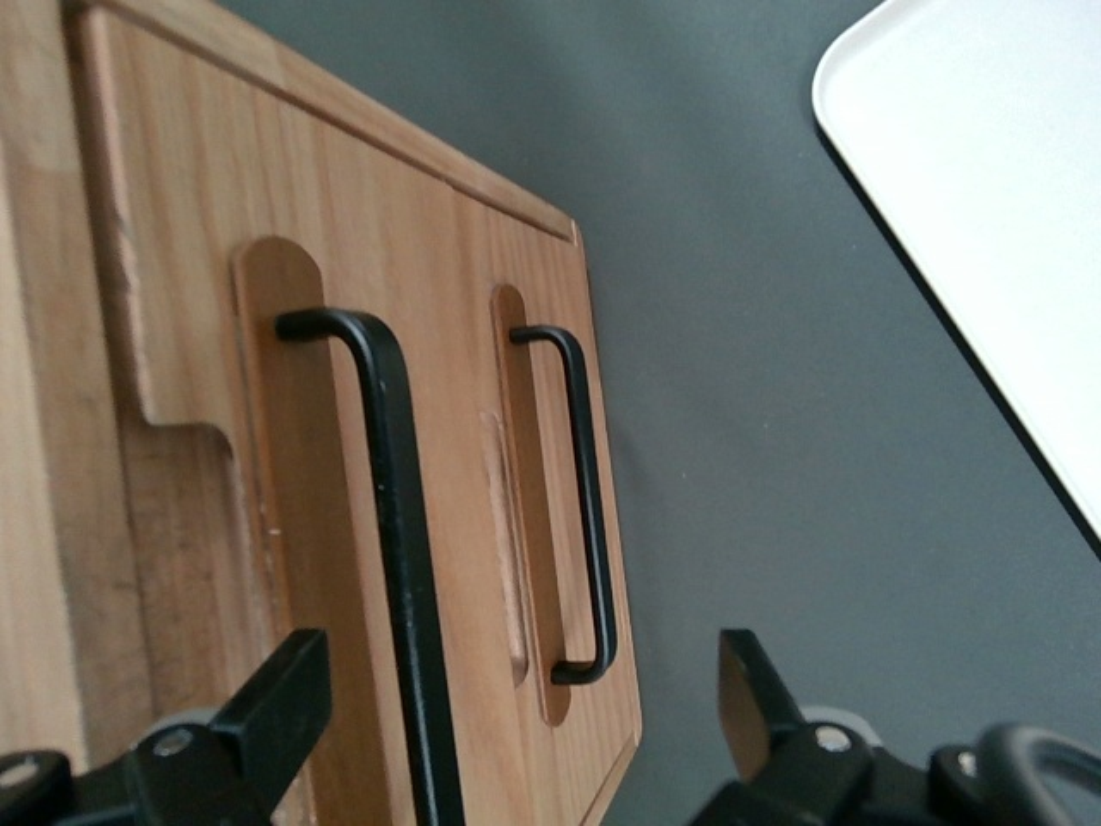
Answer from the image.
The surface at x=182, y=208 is thirty centimetres above the tabletop.
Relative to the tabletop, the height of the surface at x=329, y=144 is twenty-five centimetres.
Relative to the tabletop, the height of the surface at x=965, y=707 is zero centimetres.
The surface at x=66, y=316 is thirty-three centimetres above the tabletop.
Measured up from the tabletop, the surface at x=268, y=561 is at twenty-nine centimetres.
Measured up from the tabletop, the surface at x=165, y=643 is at thirty-two centimetres.
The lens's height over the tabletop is forty-one centimetres.
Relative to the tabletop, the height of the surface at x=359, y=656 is twenty-seven centimetres.
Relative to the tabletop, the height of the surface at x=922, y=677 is zero centimetres.
